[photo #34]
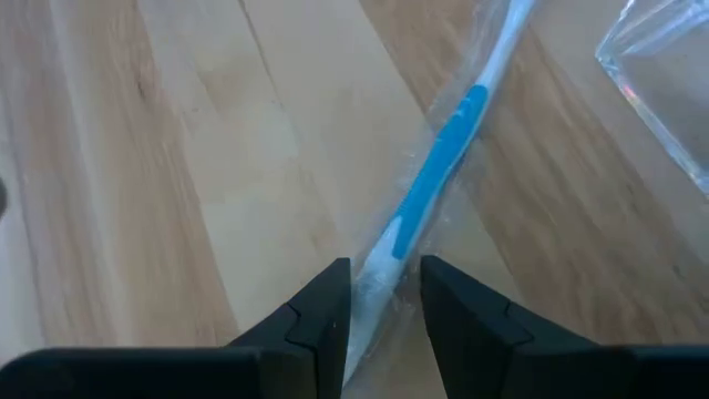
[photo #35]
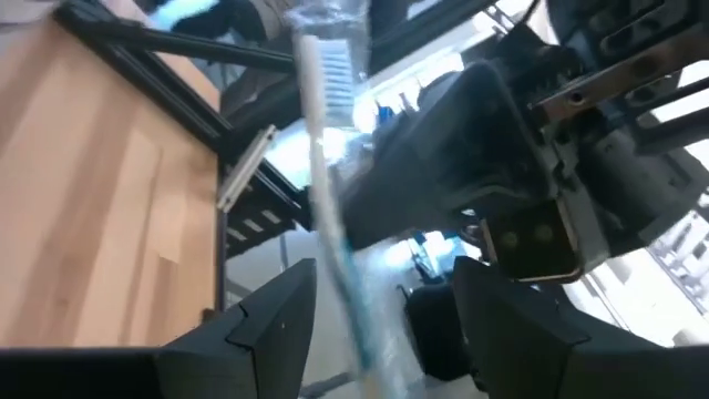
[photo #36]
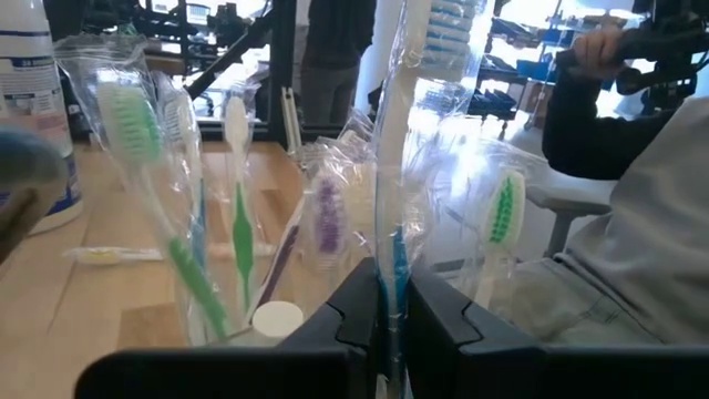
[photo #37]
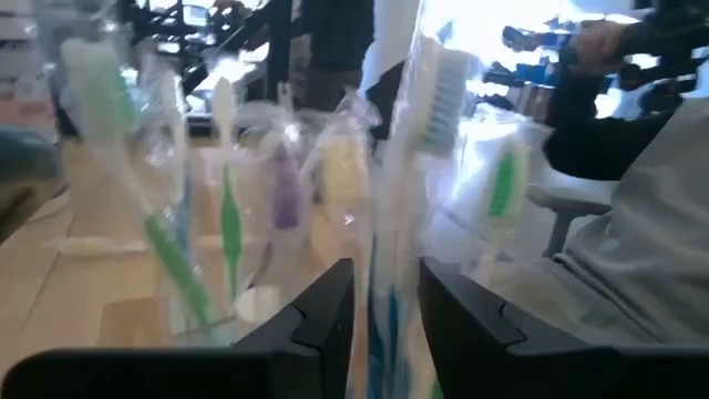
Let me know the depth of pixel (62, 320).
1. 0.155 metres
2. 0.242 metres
2
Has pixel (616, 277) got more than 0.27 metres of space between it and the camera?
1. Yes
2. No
1
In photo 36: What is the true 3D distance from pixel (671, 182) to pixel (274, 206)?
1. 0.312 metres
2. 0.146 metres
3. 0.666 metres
3
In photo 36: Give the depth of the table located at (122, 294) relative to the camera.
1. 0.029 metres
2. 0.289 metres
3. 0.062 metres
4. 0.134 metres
2
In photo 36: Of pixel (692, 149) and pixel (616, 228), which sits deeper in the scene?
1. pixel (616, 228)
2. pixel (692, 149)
1
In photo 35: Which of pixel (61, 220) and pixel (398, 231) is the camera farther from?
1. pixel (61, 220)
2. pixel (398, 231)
1
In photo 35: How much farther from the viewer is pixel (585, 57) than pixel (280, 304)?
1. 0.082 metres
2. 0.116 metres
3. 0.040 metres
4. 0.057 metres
4
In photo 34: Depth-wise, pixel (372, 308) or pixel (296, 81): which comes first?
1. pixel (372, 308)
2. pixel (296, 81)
1
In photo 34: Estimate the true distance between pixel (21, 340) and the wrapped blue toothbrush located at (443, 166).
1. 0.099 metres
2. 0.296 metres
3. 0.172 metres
3
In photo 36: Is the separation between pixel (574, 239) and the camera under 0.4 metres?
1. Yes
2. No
2
